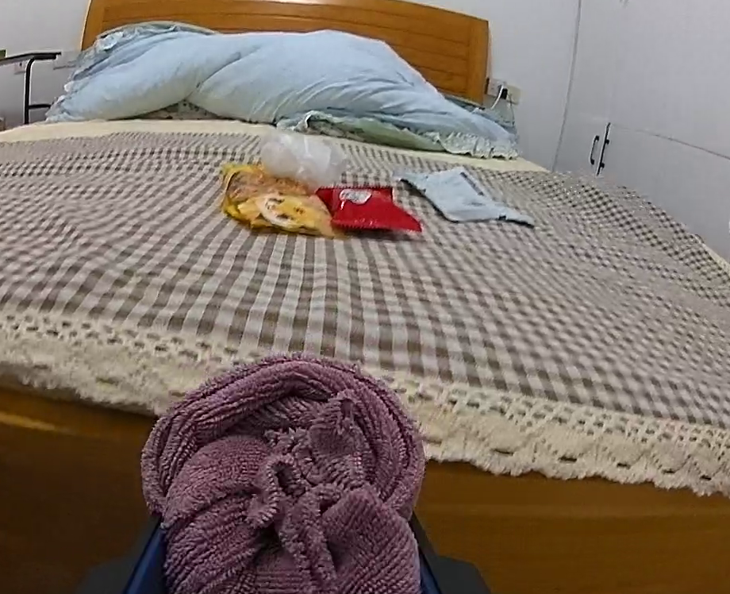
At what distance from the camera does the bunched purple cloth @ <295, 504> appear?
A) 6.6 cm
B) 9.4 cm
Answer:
B
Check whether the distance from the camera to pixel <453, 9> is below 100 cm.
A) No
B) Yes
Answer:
A
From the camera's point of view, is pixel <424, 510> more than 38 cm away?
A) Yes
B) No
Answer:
B
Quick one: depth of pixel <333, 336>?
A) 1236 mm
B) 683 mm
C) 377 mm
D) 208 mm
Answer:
D
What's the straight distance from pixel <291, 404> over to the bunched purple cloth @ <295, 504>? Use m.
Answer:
0.028 m
